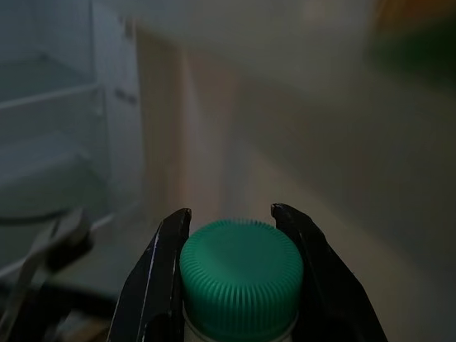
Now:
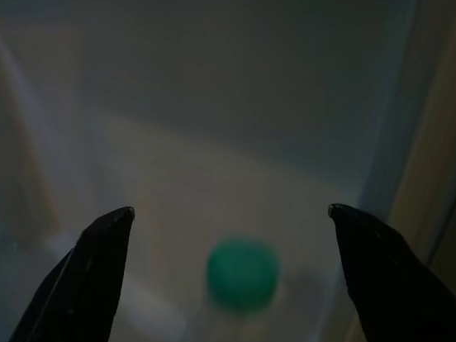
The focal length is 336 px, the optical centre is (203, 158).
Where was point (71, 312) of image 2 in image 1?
on the gripper
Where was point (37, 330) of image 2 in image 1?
on the gripper
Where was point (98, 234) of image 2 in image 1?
on the gripper
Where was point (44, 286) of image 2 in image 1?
on the gripper
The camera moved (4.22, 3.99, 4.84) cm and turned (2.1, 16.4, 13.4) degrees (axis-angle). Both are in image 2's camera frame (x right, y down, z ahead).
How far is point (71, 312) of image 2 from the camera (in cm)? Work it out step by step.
Same point in image 1: it moves with the camera, so can't triangulate
Depth ≈ 6.7 cm
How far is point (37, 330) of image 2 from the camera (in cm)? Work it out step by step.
Same point in image 1: it moves with the camera, so can't triangulate
Depth ≈ 6.3 cm
